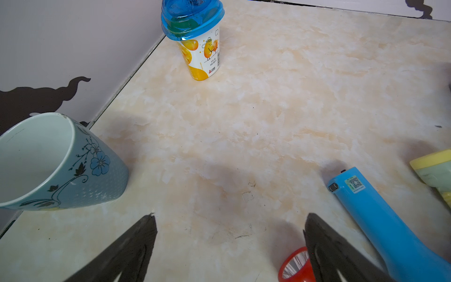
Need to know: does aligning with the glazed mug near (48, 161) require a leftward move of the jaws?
yes

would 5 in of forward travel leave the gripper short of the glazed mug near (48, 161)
no

